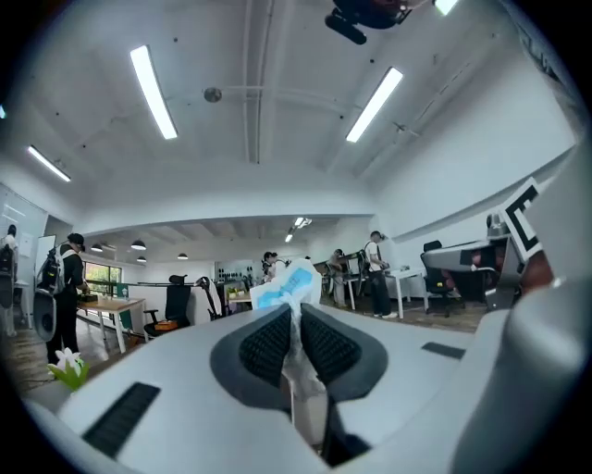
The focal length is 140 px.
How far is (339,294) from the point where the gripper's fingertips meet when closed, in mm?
3869

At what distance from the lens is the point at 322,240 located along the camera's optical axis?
575.1cm

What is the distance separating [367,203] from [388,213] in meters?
0.566

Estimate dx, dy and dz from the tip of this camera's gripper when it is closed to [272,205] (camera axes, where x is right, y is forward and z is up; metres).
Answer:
(-0.432, 2.478, 0.643)

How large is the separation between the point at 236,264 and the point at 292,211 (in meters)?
3.346

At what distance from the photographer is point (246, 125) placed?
6.113 feet

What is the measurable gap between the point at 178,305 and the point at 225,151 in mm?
2930

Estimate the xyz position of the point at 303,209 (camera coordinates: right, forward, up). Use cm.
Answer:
(17.8, 271.1, 54.0)

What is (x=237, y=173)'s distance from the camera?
8.494 ft

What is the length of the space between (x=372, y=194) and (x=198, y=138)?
410.3cm

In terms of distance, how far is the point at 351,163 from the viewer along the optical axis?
9.893 feet

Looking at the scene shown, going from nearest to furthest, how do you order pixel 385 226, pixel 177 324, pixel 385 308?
pixel 177 324
pixel 385 308
pixel 385 226

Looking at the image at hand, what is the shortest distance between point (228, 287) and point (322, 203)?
2.440 meters

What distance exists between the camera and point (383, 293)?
2115mm

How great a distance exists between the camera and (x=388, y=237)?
2929 millimetres

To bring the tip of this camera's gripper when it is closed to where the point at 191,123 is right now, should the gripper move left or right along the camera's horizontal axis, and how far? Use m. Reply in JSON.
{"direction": "left", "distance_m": 1.804}

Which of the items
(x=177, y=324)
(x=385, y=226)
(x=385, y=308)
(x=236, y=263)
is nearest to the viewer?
(x=177, y=324)

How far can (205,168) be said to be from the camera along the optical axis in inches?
96.74

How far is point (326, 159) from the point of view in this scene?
2.879m

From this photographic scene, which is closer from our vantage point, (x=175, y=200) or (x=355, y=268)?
(x=175, y=200)

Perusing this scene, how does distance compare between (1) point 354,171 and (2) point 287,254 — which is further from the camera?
(2) point 287,254

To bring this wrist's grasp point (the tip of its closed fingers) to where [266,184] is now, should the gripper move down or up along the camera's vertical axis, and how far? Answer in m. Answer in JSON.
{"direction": "up", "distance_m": 1.106}

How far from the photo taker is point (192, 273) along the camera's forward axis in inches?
172.47

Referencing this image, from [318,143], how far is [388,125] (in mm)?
1404

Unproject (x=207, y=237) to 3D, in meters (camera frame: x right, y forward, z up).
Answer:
(-3.380, 4.912, -0.015)

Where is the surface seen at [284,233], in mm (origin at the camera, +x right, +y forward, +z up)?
(-424, 5670, 135)

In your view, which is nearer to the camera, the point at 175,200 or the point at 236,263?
the point at 175,200
